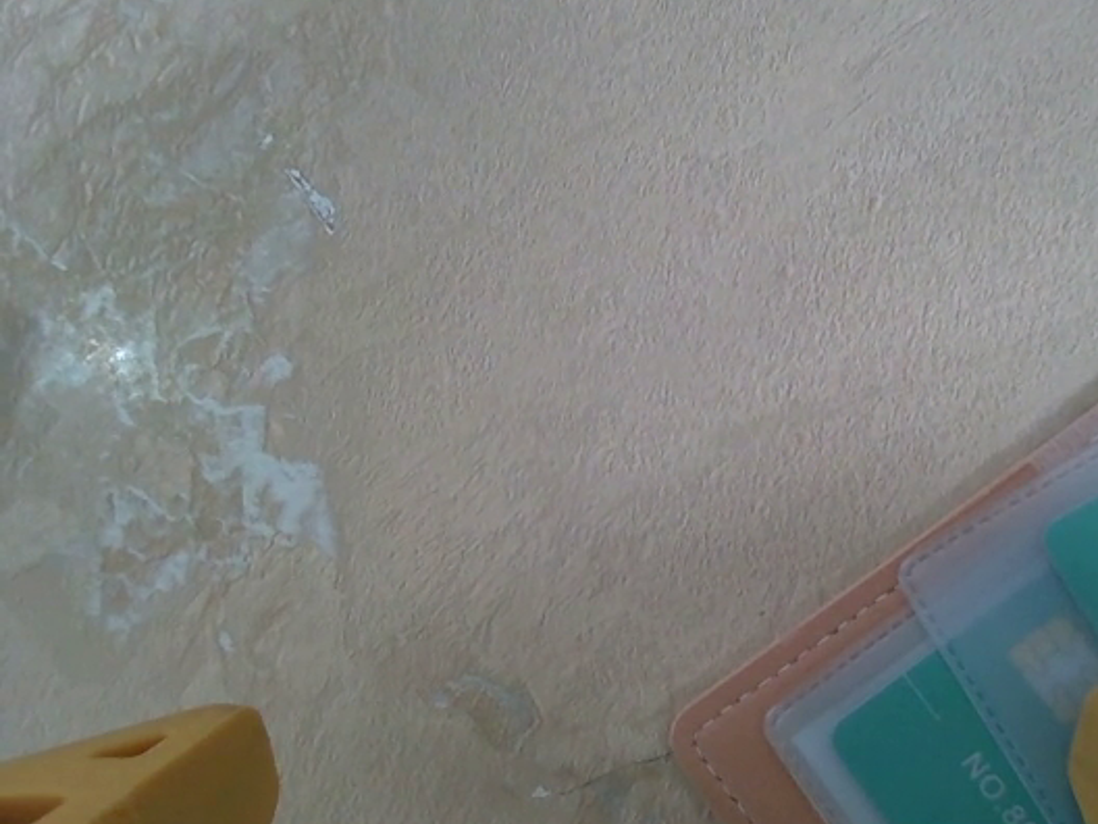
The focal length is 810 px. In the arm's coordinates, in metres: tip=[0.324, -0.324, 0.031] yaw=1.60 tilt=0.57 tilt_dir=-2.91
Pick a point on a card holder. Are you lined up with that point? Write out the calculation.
Card holder: pixel (722, 745)
Spot straight below the gripper: (675, 704)
Gap right in the image ≈ 0.006 m
Gap up in the image ≈ -0.005 m
Image right, in the arm's axes = (cos(yaw), sin(yaw)) = (cos(1.60), sin(1.60)) = (-0.029, 1.000)
Image up, in the arm's axes = (-sin(yaw), cos(yaw)) = (-1.000, -0.029)
Move = gap right · image right + gap up · image up = 0.006 · (-0.029, 1.000) + (-0.005) · (-1.000, -0.029) = (0.005, 0.006) m
Goal = tip + move = (0.324, -0.324) + (0.005, 0.006) = (0.329, -0.318) m
Distance to move = √(0.005² + 0.006²) = 0.008 m
Lined up (within 0.02 m)? 0.008 < 0.02, so yes
